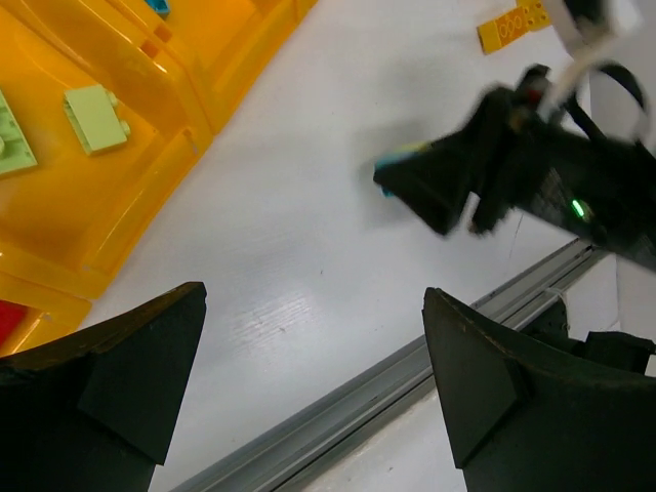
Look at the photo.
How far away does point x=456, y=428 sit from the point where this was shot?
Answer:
The z-distance from the camera to point x=456, y=428 is 4.3 inches.
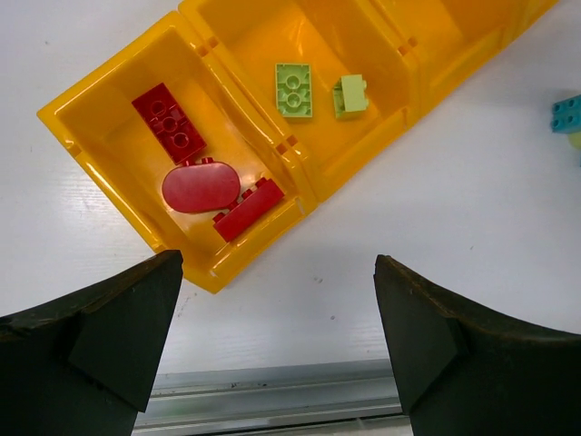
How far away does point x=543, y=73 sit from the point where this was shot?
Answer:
The z-distance from the camera to point x=543, y=73 is 14.7 inches.
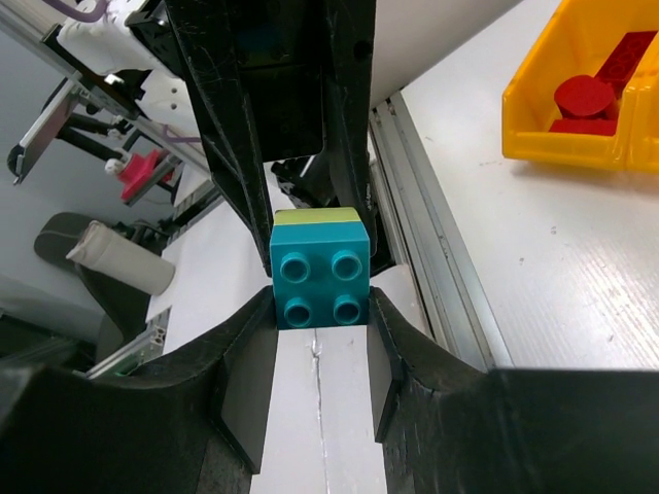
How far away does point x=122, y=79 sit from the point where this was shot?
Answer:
The z-distance from the camera to point x=122, y=79 is 18.0 inches.
